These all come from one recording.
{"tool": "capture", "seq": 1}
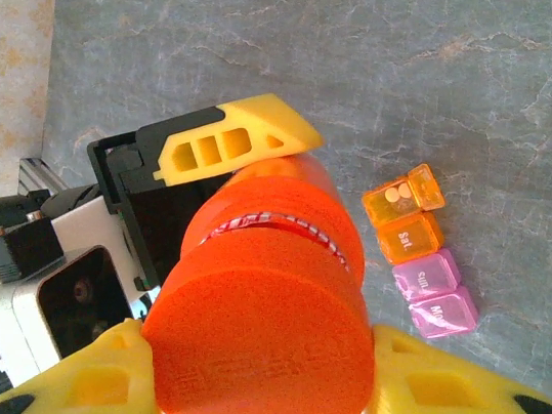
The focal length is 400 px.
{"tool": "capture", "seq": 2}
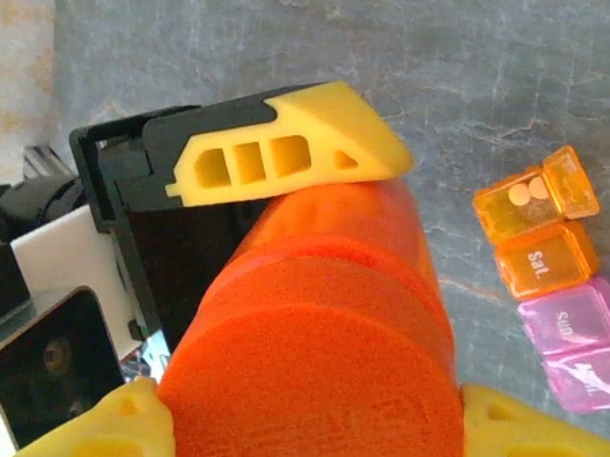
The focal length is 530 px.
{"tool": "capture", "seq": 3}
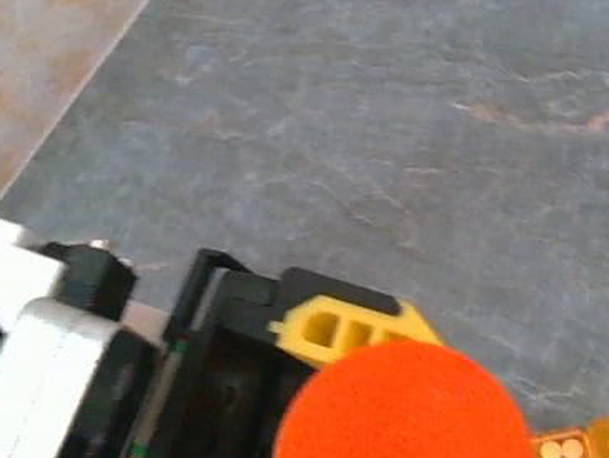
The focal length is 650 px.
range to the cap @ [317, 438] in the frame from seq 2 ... 0.078 metres.
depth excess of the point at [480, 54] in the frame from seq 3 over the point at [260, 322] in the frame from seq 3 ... 0.252 metres.
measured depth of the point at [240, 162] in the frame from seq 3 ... 0.533 metres.
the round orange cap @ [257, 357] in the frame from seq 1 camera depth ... 0.079 metres.
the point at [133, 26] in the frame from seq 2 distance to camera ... 0.487 metres.
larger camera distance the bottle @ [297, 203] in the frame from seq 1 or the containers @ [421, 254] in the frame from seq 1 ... The containers.
